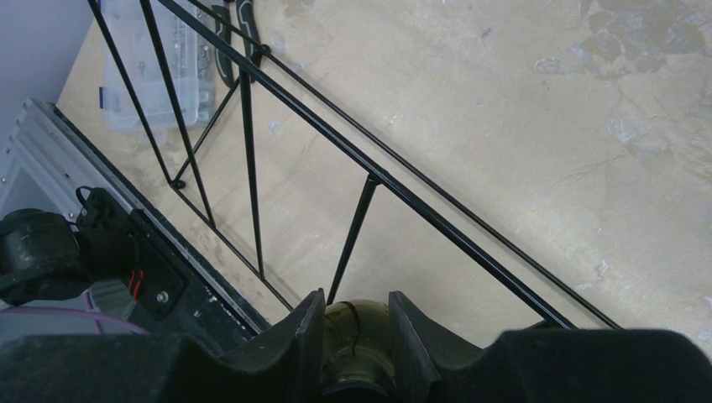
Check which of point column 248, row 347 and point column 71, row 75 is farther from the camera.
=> point column 71, row 75
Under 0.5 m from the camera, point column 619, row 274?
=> yes
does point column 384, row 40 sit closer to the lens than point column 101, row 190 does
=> yes
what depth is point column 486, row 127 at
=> 0.326 m
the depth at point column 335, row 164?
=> 0.378 m
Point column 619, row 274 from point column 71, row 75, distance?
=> 0.712 m
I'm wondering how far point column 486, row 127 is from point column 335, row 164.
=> 0.151 m
